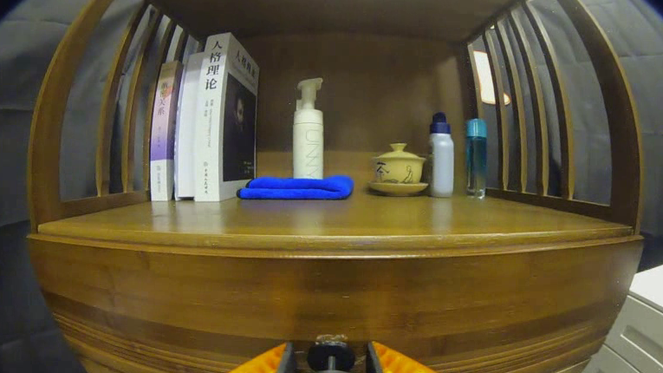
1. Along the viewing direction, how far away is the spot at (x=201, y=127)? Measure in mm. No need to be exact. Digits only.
319
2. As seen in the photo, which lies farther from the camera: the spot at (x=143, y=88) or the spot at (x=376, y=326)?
spot at (x=143, y=88)
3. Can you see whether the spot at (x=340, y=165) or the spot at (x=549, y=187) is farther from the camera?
spot at (x=340, y=165)
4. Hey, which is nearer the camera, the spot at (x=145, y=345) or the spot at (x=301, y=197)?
spot at (x=145, y=345)
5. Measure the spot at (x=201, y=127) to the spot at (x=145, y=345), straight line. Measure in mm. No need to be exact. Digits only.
279
